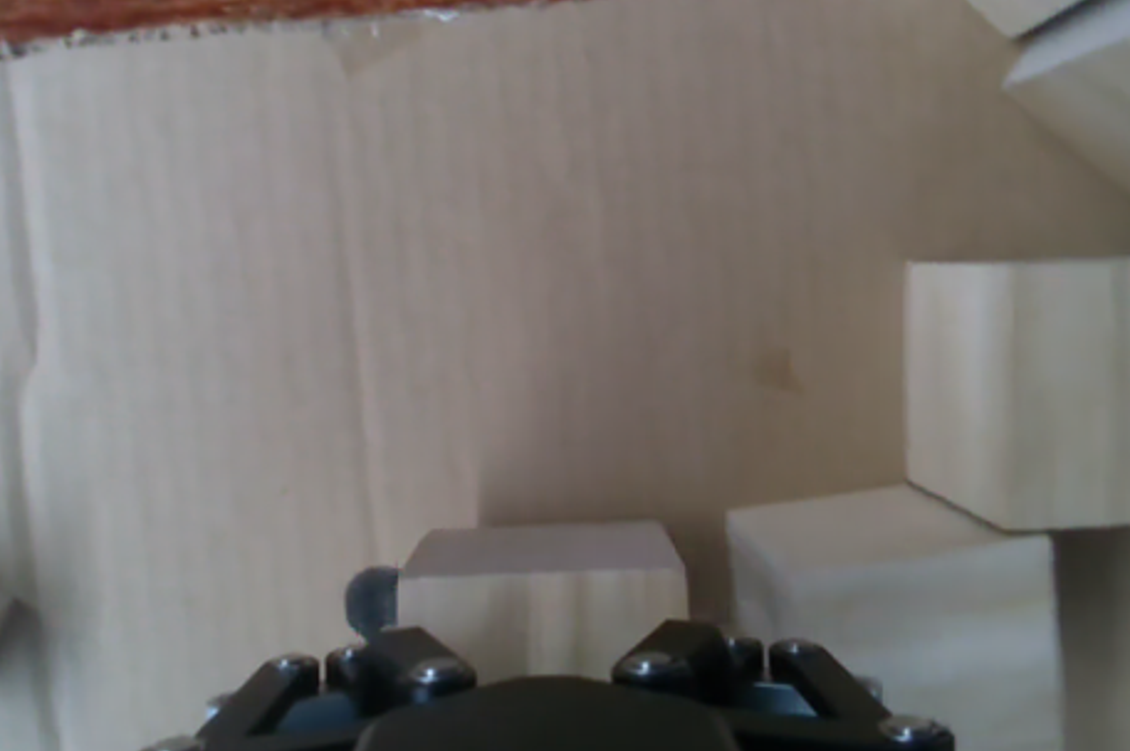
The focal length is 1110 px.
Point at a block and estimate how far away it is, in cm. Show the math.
Location: (1081, 356)
Opposite edges: (1080, 260), (1080, 524)
Span in the image = 524 - 260 = 264 px
Real span ≈ 6.0 cm
Distance from the camera = focal length × real span / span in the image = 1110 × 6.0 / 264 = 25.2 cm
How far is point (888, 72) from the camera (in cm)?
30.4
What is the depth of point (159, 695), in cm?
29.6
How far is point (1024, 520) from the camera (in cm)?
25.3
